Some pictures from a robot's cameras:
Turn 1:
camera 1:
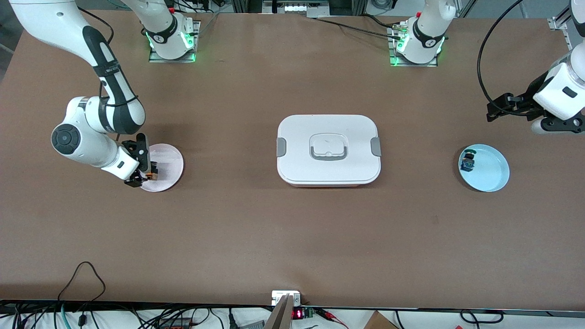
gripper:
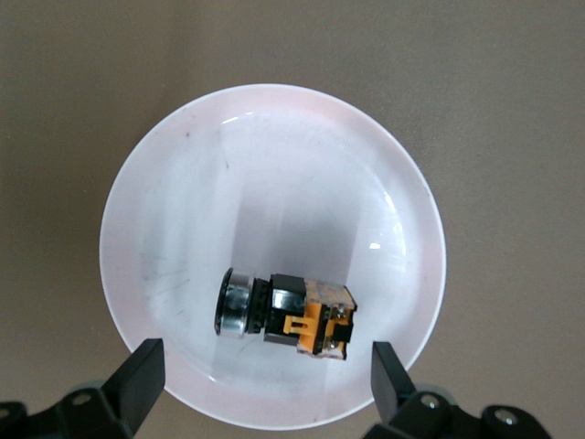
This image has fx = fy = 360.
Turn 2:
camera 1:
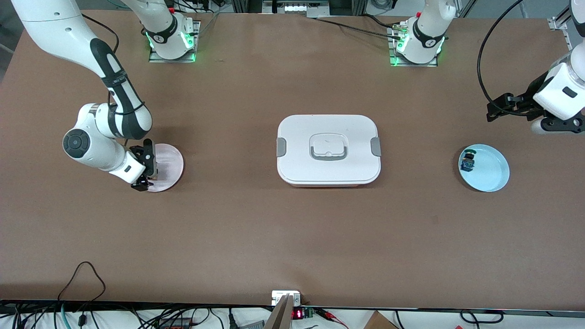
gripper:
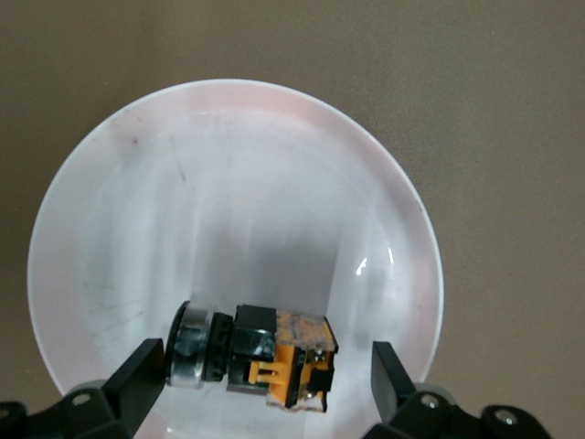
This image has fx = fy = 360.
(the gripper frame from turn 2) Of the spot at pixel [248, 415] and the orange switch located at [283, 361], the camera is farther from the spot at pixel [248, 415].
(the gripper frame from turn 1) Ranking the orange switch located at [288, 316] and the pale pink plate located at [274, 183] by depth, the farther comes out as the pale pink plate.
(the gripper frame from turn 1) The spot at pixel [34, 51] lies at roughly 208 mm from the camera.
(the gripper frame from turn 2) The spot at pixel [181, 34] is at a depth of 165 mm.
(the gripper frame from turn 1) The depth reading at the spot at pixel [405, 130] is 190 mm.
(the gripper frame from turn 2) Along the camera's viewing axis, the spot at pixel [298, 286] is 169 mm out.
